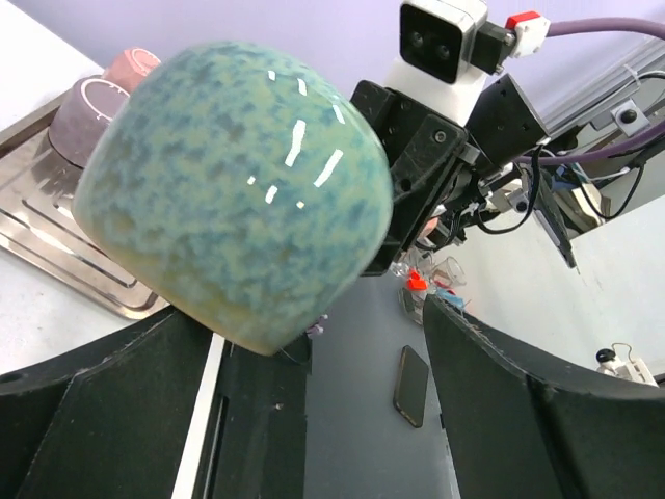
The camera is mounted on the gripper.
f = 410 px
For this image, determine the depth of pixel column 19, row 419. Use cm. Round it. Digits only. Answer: 6
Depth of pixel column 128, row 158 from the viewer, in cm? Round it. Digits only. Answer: 11
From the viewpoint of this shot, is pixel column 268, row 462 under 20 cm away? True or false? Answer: False
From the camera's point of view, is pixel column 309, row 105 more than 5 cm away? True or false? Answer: True
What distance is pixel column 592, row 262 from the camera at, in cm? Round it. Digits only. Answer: 216
